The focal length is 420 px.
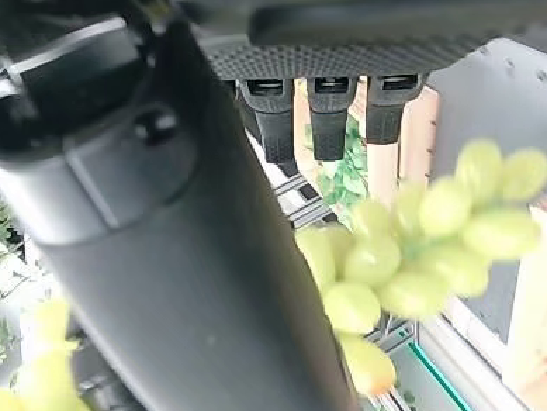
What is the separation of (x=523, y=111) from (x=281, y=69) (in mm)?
578

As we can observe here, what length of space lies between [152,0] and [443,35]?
0.139 feet

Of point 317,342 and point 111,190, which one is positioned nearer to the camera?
point 111,190

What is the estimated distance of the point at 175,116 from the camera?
5.2cm

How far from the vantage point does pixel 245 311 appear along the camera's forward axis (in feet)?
0.21

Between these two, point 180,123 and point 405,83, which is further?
point 405,83

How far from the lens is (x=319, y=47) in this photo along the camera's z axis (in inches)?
2.87

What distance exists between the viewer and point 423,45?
2.81 inches

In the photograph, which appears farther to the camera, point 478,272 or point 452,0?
point 478,272

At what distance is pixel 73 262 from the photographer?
0.06 metres

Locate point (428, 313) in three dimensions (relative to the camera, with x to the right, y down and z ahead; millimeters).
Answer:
(64, 44, 176)

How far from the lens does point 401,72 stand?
8.6 centimetres

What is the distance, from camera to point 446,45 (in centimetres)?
7.1

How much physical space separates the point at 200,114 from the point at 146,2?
15 millimetres

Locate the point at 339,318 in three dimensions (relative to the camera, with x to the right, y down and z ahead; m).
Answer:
(0.026, 0.044, 0.167)

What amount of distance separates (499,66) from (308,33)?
23.28 inches

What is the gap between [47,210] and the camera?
0.05 meters

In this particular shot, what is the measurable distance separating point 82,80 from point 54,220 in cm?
1.8

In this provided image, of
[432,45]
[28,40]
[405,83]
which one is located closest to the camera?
[28,40]

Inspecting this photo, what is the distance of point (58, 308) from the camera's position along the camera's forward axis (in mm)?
175

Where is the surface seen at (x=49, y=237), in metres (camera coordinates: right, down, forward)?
(-0.029, 0.004, 0.055)

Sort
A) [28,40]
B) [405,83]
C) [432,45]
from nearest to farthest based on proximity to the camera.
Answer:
[28,40] → [432,45] → [405,83]

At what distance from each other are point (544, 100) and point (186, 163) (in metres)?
0.59
